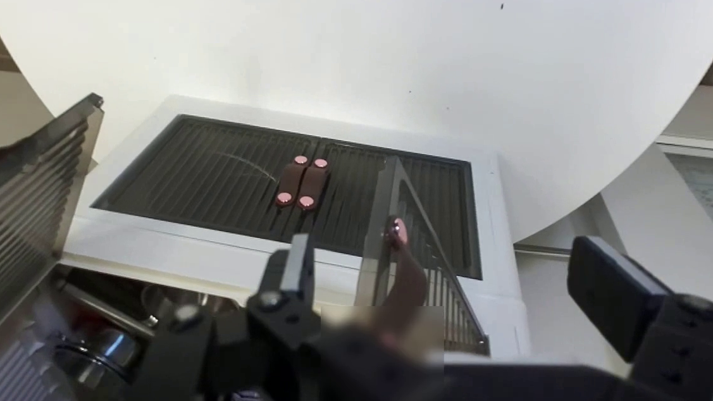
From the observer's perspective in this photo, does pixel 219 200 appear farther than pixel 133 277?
Yes

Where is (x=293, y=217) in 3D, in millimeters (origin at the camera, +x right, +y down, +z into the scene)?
(-68, 19, 501)

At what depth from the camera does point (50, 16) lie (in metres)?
0.62

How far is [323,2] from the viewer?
0.57 meters

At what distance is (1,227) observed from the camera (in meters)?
0.28

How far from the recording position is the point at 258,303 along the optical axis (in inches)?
4.46

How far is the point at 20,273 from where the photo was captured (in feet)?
1.17

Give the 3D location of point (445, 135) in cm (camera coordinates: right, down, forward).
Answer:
(12.6, -9.3, 65.8)

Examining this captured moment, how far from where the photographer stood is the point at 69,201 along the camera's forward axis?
14.24 inches

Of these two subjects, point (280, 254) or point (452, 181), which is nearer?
point (280, 254)

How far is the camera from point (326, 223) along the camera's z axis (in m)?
0.50

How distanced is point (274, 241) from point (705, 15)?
54.2 centimetres

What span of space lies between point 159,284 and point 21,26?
450 mm

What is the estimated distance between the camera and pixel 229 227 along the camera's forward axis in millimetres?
481

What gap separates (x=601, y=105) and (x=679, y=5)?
133 millimetres

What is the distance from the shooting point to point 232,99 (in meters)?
0.67

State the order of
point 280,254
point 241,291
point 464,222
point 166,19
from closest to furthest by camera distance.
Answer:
1. point 280,254
2. point 241,291
3. point 464,222
4. point 166,19

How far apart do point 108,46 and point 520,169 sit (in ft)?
1.99

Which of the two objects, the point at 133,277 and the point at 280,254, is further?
the point at 133,277

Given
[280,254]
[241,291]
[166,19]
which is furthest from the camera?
[166,19]

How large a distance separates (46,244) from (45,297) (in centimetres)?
10.2

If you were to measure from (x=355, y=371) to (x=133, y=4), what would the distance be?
0.66 m

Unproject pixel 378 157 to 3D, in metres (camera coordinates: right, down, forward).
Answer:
(0.028, -0.055, 0.603)
